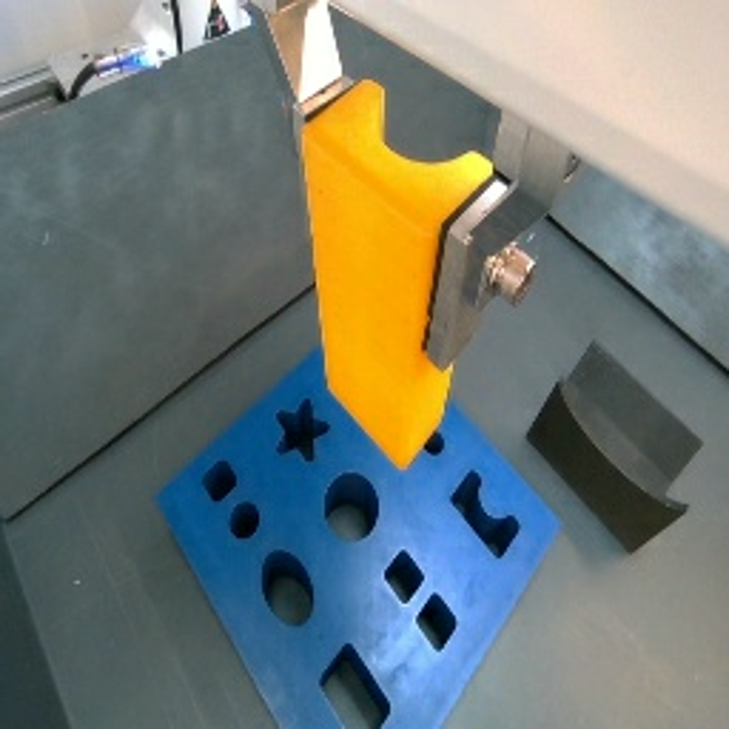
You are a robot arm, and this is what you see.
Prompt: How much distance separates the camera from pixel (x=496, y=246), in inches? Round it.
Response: That's 4 in.

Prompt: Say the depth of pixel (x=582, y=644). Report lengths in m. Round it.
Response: Approximately 0.36 m.

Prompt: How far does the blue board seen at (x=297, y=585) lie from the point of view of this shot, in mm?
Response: Approximately 360 mm.

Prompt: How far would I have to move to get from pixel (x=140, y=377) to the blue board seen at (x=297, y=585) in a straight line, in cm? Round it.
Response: Approximately 21 cm.

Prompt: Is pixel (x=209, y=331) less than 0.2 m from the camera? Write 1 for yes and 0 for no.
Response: 0

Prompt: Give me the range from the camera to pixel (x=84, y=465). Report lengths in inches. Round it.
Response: Looks like 16 in.

